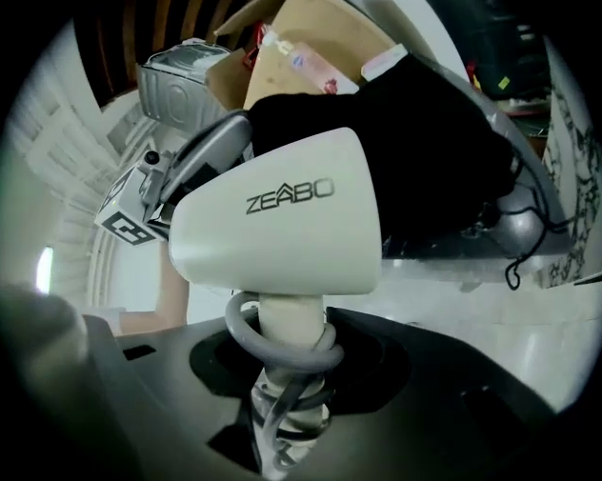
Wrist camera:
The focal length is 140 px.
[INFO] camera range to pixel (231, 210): 0.076 m.
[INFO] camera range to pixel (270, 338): 0.081 m.
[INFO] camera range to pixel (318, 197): 0.063 m.
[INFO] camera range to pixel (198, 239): 0.086 m.
